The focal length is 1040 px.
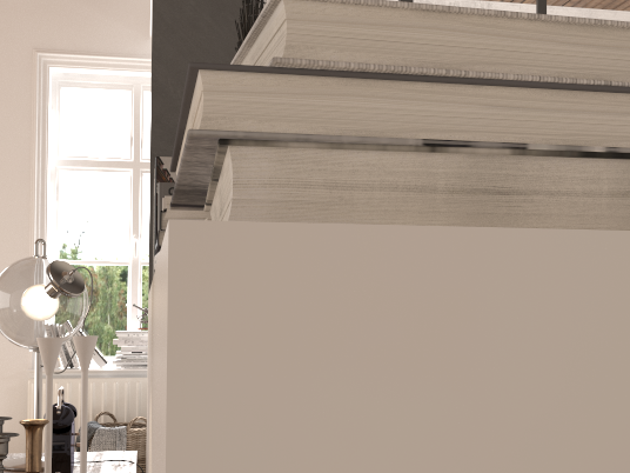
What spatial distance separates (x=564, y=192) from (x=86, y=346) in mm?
1378

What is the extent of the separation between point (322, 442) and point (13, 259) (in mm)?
6381

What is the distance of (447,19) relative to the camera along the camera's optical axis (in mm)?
341

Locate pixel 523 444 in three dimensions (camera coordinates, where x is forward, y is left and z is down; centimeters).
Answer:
(32, -6, 6)

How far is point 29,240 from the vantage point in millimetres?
6442

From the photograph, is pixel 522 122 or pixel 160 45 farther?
pixel 160 45

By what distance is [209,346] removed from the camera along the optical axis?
1.00 feet

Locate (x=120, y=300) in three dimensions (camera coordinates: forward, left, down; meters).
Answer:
(6.71, 1.23, 0.41)

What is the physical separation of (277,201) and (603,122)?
11 centimetres

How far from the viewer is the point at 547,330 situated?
32cm

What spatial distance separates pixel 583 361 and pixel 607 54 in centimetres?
11

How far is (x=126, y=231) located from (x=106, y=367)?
2.87 feet

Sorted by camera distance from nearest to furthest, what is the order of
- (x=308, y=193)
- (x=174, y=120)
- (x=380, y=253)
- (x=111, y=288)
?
(x=380, y=253)
(x=308, y=193)
(x=174, y=120)
(x=111, y=288)

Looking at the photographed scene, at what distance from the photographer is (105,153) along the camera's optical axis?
676 centimetres

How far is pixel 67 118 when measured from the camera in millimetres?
6731

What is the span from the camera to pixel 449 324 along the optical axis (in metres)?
0.32

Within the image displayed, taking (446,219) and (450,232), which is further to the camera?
(446,219)

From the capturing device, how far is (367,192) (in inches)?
13.3

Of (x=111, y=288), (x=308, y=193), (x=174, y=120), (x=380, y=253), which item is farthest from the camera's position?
(x=111, y=288)

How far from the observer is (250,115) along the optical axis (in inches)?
13.0

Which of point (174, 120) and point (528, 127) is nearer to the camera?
point (528, 127)

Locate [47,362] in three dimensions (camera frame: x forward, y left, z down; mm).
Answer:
(1562, 394, 187)

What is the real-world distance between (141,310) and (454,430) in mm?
6355
